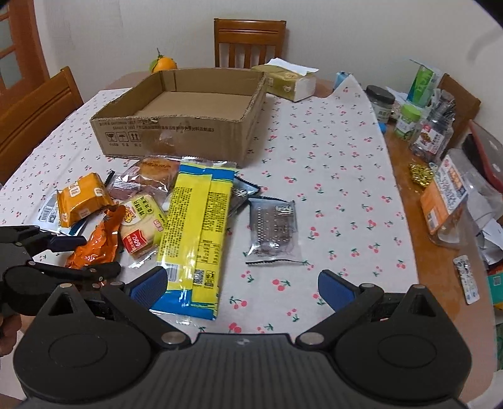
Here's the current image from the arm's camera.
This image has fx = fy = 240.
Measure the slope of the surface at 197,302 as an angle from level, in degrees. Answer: 16 deg
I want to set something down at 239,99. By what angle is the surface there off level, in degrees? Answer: 2 deg
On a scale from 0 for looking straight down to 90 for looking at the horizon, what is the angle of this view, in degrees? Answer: 40 deg
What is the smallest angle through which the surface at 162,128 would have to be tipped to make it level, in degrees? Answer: 89 deg
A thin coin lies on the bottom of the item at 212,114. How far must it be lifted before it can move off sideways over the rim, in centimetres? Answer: 7 cm
